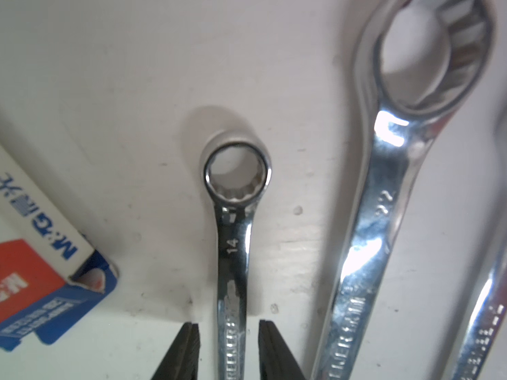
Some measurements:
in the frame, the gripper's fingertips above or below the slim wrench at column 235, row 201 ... Below
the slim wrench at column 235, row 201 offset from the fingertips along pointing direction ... 7 millimeters
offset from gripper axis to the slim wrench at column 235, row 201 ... Right 1 millimeter, up 53 millimeters
